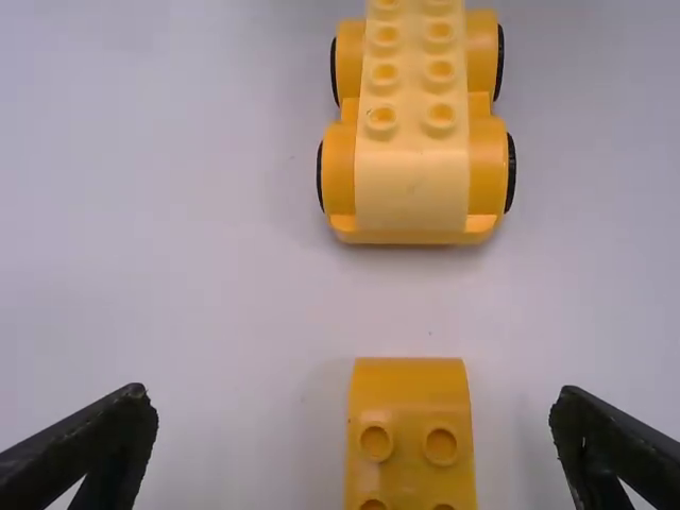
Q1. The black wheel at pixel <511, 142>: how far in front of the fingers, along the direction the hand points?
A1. 58 mm

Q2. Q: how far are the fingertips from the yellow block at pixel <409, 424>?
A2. 19 mm

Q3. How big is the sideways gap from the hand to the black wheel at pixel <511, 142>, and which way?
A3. right 49 mm

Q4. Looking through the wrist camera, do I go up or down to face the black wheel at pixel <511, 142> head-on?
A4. up

